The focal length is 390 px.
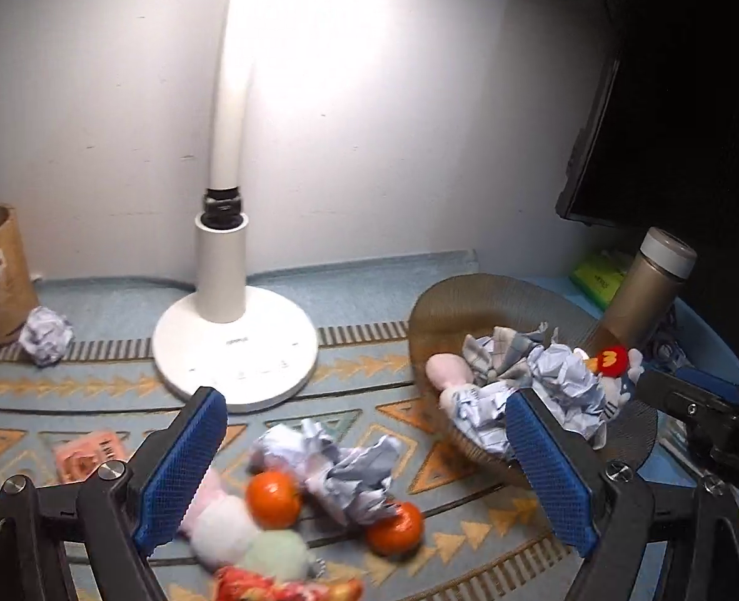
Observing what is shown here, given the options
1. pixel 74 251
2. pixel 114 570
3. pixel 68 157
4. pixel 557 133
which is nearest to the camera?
pixel 114 570

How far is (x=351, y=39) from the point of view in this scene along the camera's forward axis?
11.80 inches

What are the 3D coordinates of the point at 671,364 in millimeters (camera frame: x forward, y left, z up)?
(458, -471, -104)

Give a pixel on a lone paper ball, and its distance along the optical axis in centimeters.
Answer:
[46, 334], 25.2 centimeters

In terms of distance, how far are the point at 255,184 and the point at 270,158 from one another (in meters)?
0.03

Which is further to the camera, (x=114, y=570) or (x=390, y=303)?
(x=390, y=303)

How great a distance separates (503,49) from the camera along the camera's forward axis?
1.137 ft

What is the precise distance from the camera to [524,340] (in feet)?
0.99

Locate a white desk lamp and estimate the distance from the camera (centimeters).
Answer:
(236, 344), 33.3 centimeters

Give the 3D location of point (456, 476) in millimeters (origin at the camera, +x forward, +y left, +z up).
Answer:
(289, -72, -146)

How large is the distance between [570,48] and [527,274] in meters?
0.36

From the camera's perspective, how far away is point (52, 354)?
0.843 ft

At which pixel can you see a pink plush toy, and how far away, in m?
(217, 525), 0.192 m

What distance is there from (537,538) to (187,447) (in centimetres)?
29.1

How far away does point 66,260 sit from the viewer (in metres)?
0.32

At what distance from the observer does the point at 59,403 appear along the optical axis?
9.51 inches

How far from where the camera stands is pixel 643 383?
0.16 meters

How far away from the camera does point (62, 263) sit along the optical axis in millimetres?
323

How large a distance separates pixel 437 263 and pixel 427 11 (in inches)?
12.35

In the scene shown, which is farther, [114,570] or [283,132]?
[283,132]
